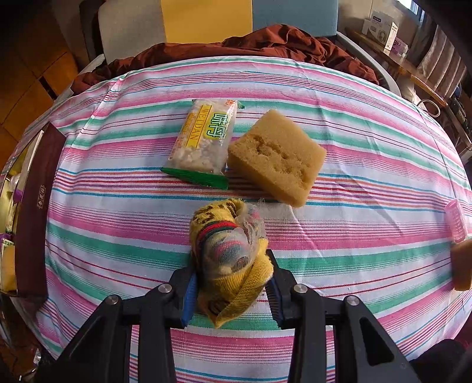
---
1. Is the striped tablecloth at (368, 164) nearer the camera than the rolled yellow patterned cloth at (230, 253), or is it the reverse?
The rolled yellow patterned cloth
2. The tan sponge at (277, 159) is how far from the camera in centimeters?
Around 13 cm
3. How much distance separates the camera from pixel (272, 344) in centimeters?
Around 10 cm
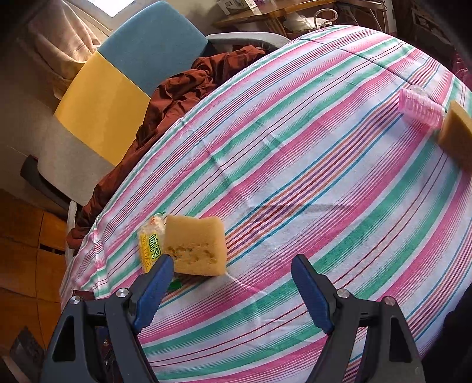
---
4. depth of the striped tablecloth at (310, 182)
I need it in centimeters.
Around 17 cm
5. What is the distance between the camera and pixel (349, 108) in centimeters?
Around 17 cm
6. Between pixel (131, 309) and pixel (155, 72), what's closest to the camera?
Pixel (131, 309)
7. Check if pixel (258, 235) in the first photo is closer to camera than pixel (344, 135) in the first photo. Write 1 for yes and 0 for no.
1
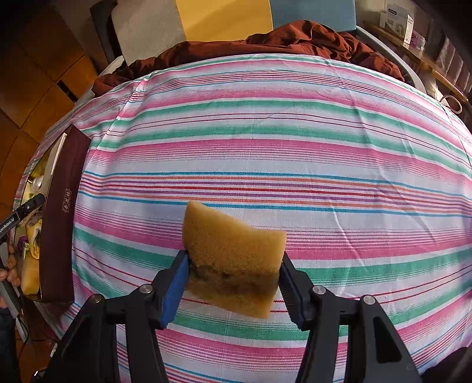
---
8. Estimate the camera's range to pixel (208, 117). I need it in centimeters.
Around 19 cm
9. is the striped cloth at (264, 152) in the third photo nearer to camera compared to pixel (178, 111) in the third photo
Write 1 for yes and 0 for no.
1
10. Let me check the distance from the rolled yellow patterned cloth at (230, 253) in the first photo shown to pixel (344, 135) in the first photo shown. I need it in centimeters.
Around 19 cm
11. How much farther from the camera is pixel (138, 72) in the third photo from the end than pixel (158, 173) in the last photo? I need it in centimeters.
8 cm
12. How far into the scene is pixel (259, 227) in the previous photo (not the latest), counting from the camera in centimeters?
Around 18 cm
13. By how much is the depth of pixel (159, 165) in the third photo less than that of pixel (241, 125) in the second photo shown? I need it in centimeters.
6 cm
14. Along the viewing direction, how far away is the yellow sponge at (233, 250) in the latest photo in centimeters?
Around 10 cm
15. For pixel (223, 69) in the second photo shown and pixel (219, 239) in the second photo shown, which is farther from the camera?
Pixel (223, 69) in the second photo shown
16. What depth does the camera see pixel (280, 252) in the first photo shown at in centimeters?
Around 13 cm
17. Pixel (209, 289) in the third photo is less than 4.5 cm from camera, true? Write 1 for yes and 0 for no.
0
